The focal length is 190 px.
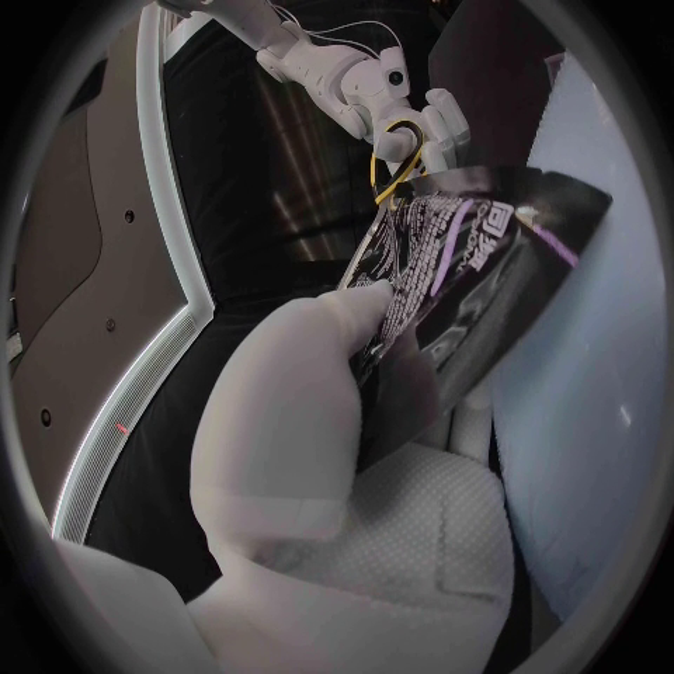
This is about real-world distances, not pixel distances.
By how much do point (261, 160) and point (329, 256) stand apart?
23.25 inches

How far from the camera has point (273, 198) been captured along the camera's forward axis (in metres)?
0.93

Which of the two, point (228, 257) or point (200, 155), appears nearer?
point (200, 155)

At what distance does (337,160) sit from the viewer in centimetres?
81.2

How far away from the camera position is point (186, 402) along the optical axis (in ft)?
2.64

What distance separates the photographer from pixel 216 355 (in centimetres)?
102.7

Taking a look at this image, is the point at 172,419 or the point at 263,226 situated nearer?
the point at 172,419

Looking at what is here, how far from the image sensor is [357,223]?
0.97m

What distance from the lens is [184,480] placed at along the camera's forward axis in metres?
0.53

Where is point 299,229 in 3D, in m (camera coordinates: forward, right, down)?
(1.020, -0.226, -0.494)

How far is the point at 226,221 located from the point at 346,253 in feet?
2.52

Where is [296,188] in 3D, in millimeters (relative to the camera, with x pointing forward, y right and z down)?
(902, -228, -640)

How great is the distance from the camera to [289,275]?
1.18 meters

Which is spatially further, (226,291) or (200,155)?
(226,291)

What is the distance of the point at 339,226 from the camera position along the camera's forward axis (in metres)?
0.99

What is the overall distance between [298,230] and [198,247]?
757mm

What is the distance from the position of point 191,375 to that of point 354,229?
1.17 m

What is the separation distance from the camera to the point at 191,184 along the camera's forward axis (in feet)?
2.74

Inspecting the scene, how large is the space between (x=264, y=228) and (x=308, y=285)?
1.313 ft

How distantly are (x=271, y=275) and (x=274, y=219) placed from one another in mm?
304

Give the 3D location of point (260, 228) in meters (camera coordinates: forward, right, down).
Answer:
(1.021, -0.472, -0.523)
